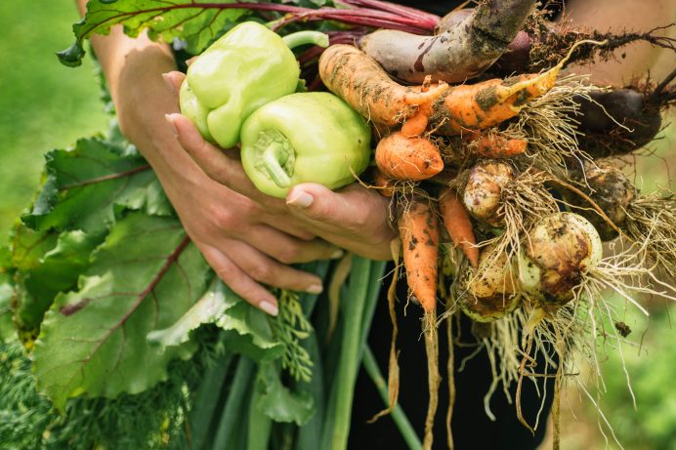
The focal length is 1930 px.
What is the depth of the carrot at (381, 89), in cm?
111.1
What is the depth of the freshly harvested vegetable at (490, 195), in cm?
110.0
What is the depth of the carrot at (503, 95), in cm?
109.6
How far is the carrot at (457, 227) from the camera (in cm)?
113.4
